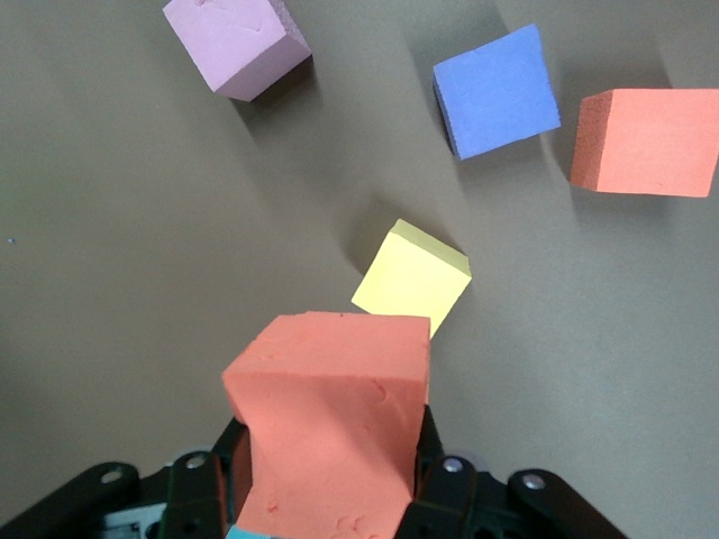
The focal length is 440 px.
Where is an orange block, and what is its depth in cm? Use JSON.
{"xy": [645, 140], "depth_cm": 25.2}
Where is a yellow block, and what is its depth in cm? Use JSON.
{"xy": [418, 275], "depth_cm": 29.8}
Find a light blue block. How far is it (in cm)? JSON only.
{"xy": [492, 89], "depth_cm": 25.9}
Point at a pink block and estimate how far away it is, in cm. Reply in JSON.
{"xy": [243, 44], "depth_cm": 27.4}
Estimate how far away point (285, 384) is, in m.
0.13
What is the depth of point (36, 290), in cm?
43.2
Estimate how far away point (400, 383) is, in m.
0.12
